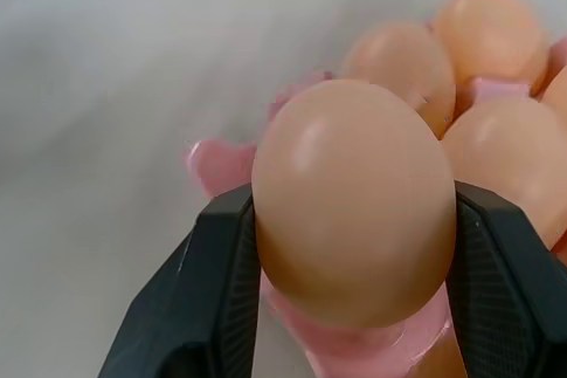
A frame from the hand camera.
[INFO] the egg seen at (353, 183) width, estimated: 3.6 cm
